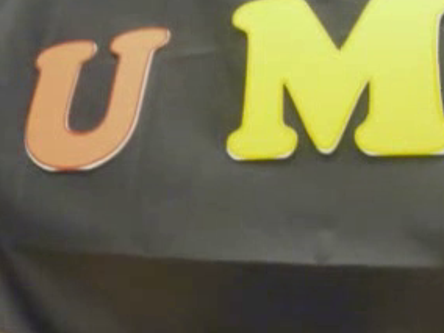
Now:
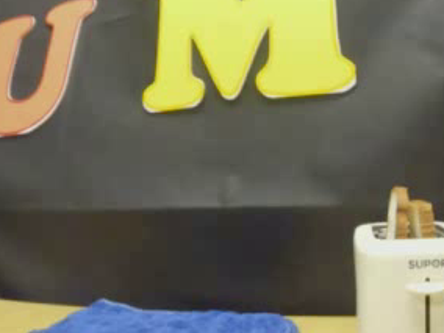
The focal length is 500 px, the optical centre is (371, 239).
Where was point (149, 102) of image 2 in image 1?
[234, 148]
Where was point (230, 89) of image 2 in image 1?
[326, 143]
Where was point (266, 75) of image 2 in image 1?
[365, 131]
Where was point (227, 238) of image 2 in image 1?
[320, 293]
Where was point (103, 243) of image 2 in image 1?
[178, 291]
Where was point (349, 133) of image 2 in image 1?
out of view
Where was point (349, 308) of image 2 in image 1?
out of view
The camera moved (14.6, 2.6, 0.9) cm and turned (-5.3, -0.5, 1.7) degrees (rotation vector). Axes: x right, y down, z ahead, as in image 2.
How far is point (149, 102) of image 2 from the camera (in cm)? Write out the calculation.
In image 1: (234, 148)
Lens distortion: too large to triangulate
Depth: about 72.8 cm
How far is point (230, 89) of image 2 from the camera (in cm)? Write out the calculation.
In image 1: (326, 143)
Lens distortion: too large to triangulate
Depth: about 70.5 cm
